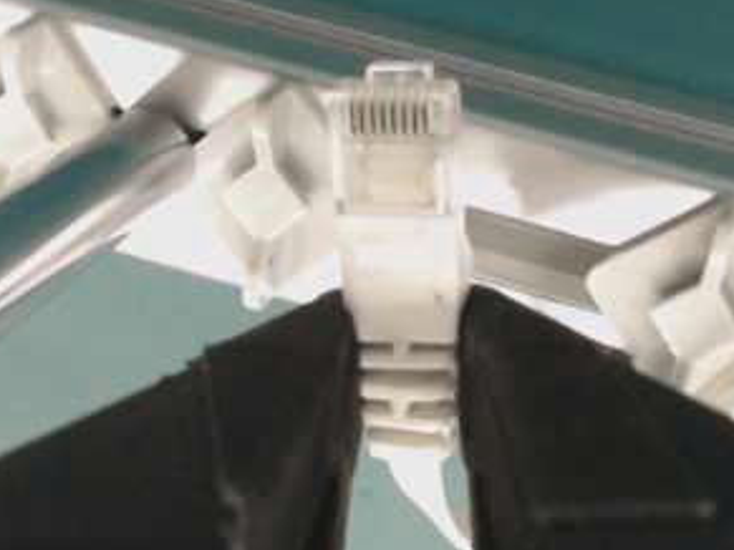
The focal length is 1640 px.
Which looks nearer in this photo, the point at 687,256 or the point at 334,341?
the point at 334,341

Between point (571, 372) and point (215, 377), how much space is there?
0.03m

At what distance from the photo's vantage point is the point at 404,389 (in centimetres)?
15.5

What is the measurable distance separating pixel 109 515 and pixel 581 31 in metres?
0.13

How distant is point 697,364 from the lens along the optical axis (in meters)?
0.18

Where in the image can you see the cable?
(392, 266)

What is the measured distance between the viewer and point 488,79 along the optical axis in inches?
7.75

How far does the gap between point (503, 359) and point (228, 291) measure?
11.4 cm

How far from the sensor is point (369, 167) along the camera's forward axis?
14.8 cm

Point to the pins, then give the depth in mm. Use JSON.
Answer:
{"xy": [258, 193], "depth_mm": 190}

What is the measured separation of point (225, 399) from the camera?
0.11 meters

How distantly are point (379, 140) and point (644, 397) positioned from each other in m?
0.04

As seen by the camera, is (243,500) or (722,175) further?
(722,175)

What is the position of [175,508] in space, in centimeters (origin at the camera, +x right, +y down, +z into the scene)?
(-1.1, 1.3, 9.1)

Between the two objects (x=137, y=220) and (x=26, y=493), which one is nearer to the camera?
(x=26, y=493)

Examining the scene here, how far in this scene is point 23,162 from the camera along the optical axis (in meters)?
0.20

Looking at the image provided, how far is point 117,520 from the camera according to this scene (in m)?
0.09

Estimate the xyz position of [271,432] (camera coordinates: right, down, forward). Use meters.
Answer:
(-0.006, 0.010, 0.106)

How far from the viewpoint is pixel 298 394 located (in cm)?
11.6
